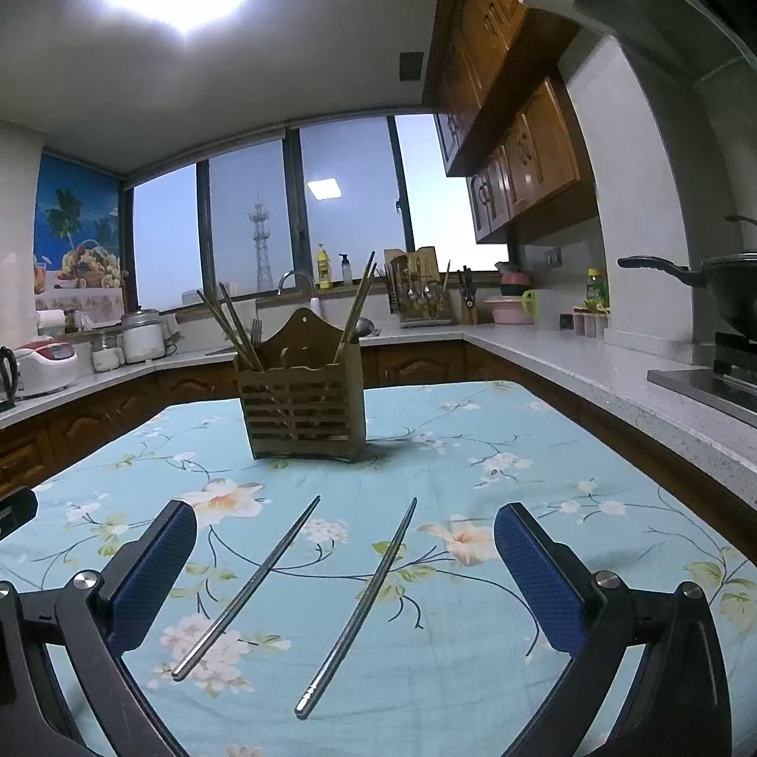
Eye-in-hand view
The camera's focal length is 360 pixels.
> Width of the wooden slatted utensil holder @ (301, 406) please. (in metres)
0.157 metres.
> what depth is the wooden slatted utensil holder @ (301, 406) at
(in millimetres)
427 millimetres.
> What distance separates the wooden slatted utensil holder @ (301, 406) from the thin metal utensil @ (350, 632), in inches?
11.2 inches.
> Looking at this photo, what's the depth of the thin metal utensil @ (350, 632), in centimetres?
17.8 centimetres.
